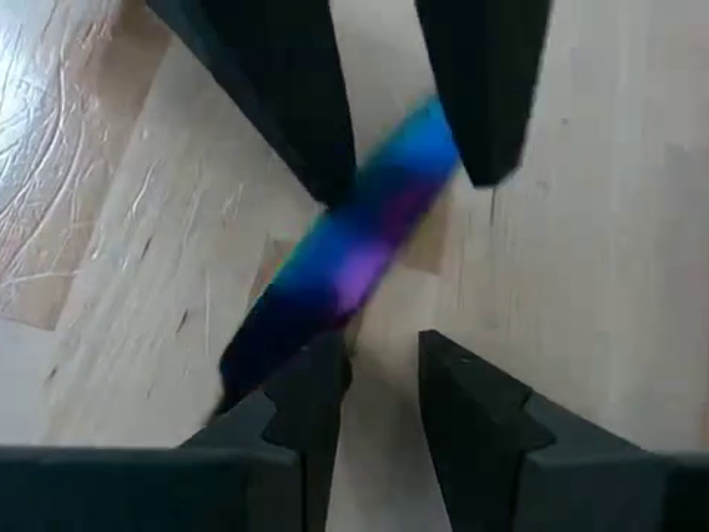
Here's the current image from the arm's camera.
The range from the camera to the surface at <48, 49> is 13 cm.
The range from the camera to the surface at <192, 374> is 11 cm.
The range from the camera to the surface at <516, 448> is 6 cm.
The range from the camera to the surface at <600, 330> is 11 cm.
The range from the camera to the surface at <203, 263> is 11 cm.
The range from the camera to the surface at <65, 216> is 12 cm.
